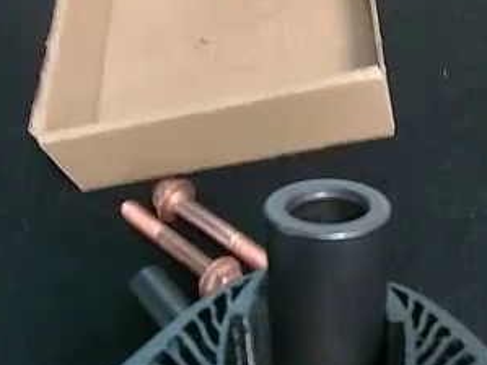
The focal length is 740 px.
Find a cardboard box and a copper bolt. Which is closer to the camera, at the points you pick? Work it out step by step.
Cardboard box: pixel (214, 41), depth ≈ 39.1 cm
Copper bolt: pixel (175, 201), depth ≈ 32.6 cm
Comparison: 32.6 < 39.1
Closer: copper bolt
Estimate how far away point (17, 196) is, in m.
0.358
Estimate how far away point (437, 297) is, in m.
0.292
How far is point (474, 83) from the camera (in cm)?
35.1
